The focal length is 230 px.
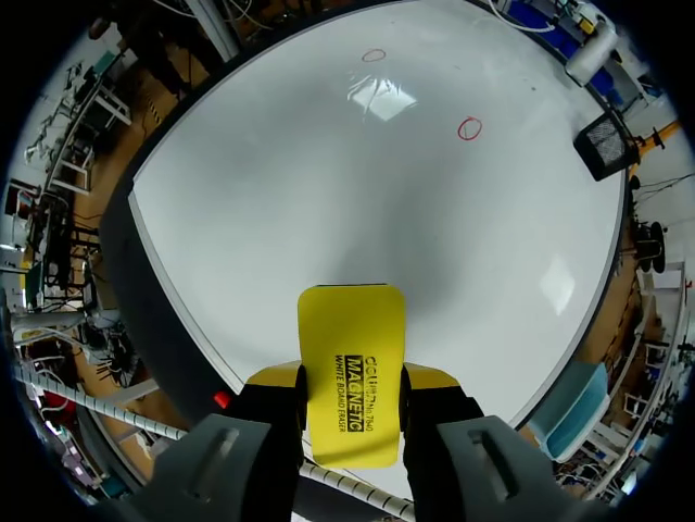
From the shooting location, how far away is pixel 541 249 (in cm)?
17.3

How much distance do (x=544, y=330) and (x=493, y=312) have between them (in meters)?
0.076

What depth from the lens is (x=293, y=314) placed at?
18.2 cm

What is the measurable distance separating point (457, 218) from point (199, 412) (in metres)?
0.343

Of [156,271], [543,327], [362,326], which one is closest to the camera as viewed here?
[362,326]

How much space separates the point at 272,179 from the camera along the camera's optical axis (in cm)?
19.2

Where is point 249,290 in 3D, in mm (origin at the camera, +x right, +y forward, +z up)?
(-91, 185, -21)

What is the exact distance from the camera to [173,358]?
186 mm

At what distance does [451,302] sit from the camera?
0.576 feet

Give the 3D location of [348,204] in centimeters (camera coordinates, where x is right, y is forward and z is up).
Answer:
(-0.4, 18.6, 5.1)

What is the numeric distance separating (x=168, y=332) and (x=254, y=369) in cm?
12.0

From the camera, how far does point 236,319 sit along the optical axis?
18.4 cm

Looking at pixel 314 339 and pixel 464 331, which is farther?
pixel 464 331

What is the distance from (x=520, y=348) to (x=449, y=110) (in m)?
0.255

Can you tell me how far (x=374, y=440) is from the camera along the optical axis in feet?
0.283

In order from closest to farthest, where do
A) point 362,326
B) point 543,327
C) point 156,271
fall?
point 362,326, point 543,327, point 156,271

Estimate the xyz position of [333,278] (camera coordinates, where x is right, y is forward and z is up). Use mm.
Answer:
(-15, 182, -10)

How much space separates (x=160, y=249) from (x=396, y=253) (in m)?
0.259

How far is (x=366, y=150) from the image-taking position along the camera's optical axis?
190 mm

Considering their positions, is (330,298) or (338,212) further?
(338,212)

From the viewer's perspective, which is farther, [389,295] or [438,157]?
[438,157]

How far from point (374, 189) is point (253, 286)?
133mm

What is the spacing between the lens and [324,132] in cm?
19.4
